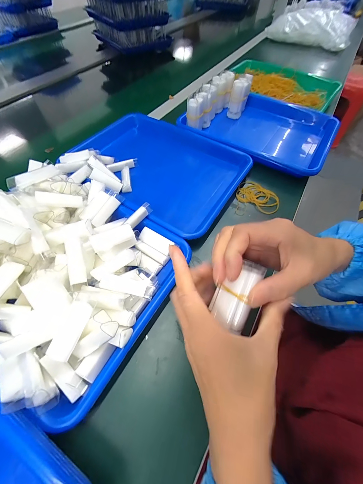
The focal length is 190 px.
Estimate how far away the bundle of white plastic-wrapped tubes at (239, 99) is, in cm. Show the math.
Edge pixels: (245, 74), (233, 119)
Real size ≈ 12.3 cm
Size in pixels = √((245 − 233)² + (119 − 74)²) = 47 px
Distance from the camera = focal length × real size / size in pixels = 190 × 12.3 / 47 = 49.7 cm
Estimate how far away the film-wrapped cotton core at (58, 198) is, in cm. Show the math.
Edge pixels: (34, 197), (83, 203)
Real size ≈ 6.6 cm
Size in pixels = √((83 − 34)² + (203 − 197)²) = 49 px
Distance from the camera = focal length × real size / size in pixels = 190 × 6.6 / 49 = 25.6 cm
